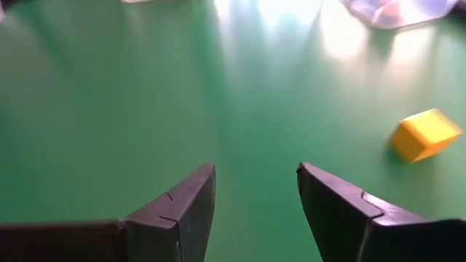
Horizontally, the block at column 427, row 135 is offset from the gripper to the right.
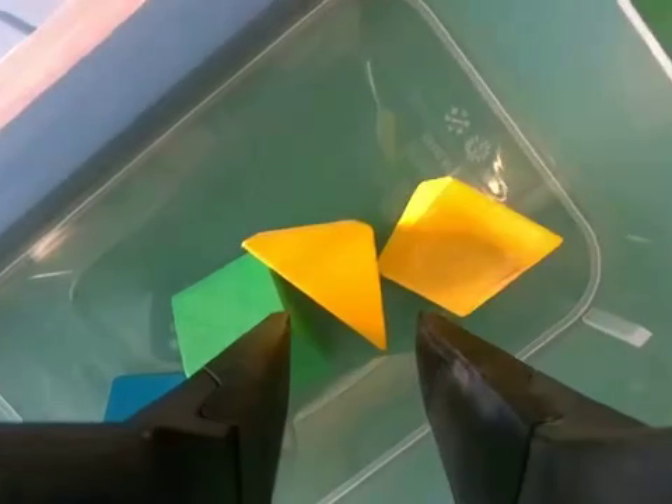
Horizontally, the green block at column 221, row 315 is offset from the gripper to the left.
